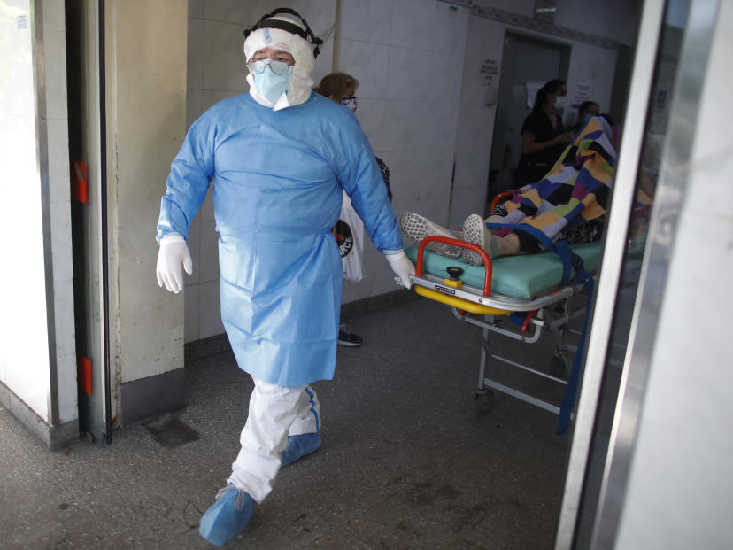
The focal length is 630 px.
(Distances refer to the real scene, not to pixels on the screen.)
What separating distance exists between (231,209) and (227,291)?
29 centimetres

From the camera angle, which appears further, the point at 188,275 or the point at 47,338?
the point at 188,275

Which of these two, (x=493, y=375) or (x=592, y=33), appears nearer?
(x=493, y=375)

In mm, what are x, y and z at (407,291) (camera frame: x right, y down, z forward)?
(324, 133, 4967)

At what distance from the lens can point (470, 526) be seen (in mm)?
2290

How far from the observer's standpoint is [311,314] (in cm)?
219

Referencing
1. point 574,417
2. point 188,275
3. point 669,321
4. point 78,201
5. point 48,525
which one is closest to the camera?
point 669,321

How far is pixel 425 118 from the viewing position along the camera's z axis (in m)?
4.64

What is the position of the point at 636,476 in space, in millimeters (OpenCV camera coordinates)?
(475, 354, 1114)

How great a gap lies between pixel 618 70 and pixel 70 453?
21.7 feet

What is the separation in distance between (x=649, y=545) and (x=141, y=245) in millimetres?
2174

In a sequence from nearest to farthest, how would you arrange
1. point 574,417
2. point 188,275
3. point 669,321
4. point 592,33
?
1. point 669,321
2. point 574,417
3. point 188,275
4. point 592,33

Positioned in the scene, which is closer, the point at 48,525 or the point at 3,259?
the point at 48,525

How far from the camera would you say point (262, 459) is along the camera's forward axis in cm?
221

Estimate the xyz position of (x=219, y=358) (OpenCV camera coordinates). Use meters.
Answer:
(-0.84, 0.48, 3.60)

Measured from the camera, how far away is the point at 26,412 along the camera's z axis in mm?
2685

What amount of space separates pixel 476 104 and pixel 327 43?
5.51 feet

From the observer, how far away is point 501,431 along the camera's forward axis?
3.01 meters

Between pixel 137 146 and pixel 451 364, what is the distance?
2.16m

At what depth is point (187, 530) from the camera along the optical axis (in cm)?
217

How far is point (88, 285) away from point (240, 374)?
1068 millimetres

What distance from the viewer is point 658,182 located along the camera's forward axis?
1036mm

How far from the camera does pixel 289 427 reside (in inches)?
89.5
